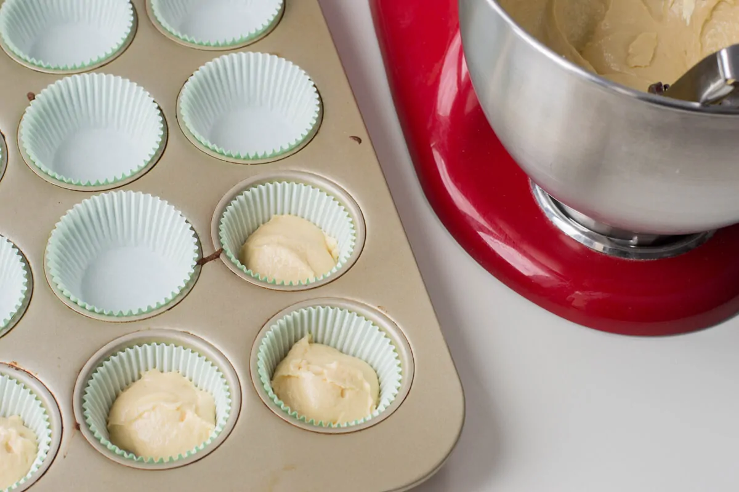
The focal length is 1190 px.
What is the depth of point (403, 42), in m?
0.629
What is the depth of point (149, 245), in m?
0.612
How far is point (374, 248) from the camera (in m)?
0.577
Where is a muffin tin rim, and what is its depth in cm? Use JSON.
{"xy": [166, 339], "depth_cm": 55.1}
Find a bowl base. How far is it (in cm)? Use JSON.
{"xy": [614, 235], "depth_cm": 56.7}
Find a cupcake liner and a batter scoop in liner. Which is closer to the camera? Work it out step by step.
Cupcake liner: at (121, 254), depth ~ 61.3 cm
Batter scoop in liner: at (161, 416), depth ~ 54.3 cm
Comparison: 54.3 < 61.3
Answer: batter scoop in liner
